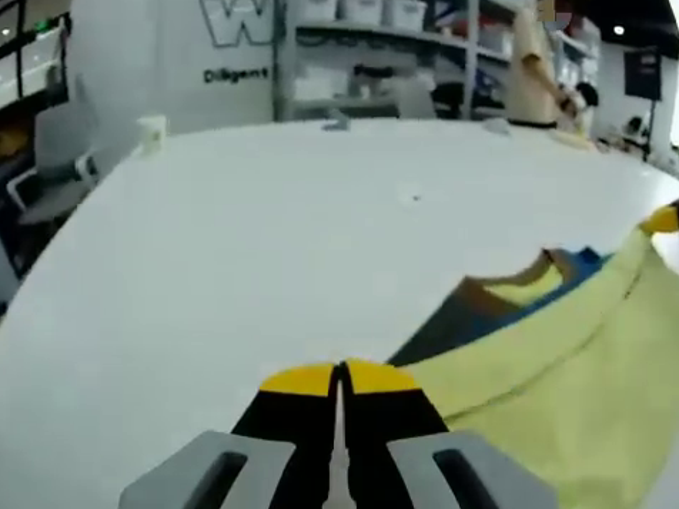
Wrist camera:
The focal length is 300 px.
How far does the camera sit from the spot at pixel (241, 104) (cm)?
157

Is the spot at pixel (254, 70) nearer than 70 cm to the camera or not? Write 1 for yes and 0 for no.
0

So how far away from us is the spot at pixel (103, 120) in this picture (cm)?
131

